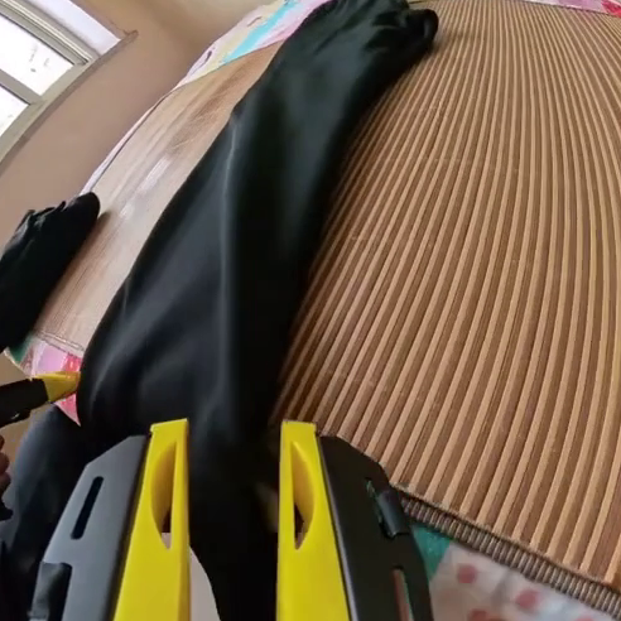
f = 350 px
the surface at [311, 348]–the surface at [481, 361] distance (inches):
3.4
the surface at [370, 369]–the surface at [442, 383] distance (inches):
1.4
the surface at [372, 179]–the surface at [171, 150] distance (inches):
18.7
camera-nearest of the surface at [370, 369] and the surface at [35, 321]:
surface at [370, 369]
the surface at [442, 383] depth (inches):
6.0
more remote of the surface at [481, 361] and the surface at [171, 150]:
surface at [171, 150]
the surface at [311, 348] z-depth (inches):
7.5
